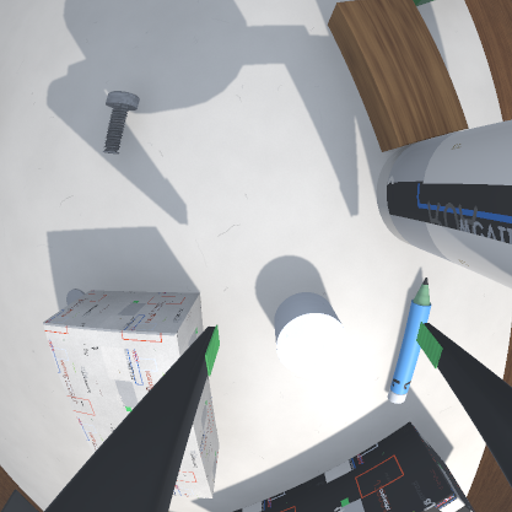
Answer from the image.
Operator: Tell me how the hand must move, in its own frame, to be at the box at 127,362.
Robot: left: 88 mm, down: 17 mm, back: 1 mm
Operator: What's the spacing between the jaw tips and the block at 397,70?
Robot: 133 mm
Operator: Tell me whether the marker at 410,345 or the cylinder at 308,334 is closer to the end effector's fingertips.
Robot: the cylinder
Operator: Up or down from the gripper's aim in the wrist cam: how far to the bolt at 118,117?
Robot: up: 97 mm
